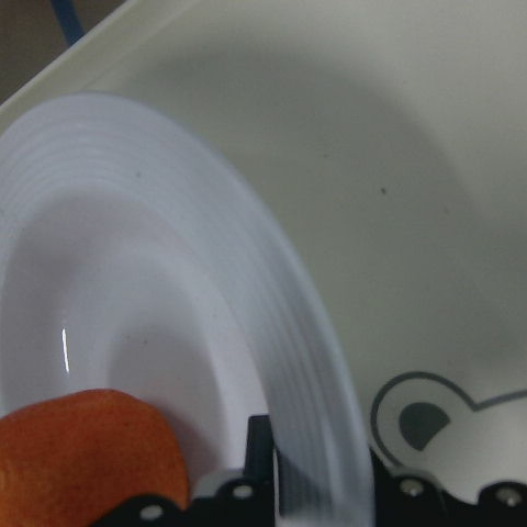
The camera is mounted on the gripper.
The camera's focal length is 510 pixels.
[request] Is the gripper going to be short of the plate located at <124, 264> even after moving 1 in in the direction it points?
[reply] Yep
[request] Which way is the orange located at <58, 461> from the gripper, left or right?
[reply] left
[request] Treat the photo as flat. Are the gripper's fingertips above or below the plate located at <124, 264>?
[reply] Below
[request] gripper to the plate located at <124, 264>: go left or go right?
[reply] left
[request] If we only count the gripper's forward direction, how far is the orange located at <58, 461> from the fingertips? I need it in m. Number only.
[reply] 0.006
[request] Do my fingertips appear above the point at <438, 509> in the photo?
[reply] Yep
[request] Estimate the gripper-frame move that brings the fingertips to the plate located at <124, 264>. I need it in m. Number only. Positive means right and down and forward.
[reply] (-0.070, -0.051, 0.058)
